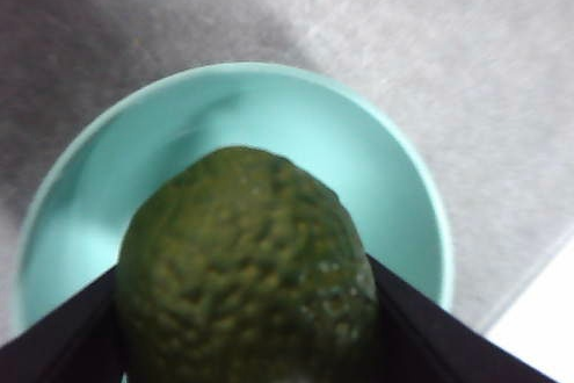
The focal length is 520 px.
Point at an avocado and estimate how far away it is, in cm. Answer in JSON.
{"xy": [246, 293], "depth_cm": 8.1}
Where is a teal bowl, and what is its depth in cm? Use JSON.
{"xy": [298, 114], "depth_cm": 17.1}
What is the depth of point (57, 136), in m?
0.184
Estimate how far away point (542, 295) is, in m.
0.233
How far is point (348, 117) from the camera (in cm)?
16.7
